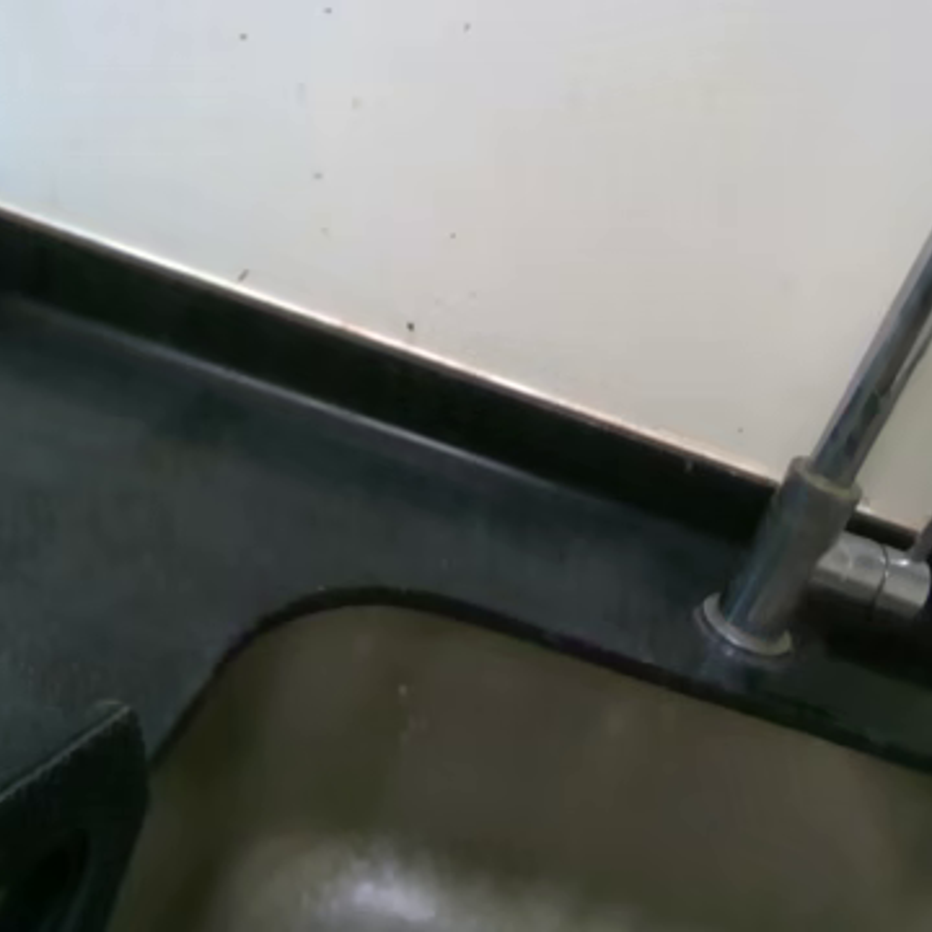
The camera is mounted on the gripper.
In this image, the faucet at (x=897, y=337) sits on the gripper's right.
The remaining forward travel before the fingers are even with the faucet at (x=897, y=337) is 0.285 m.
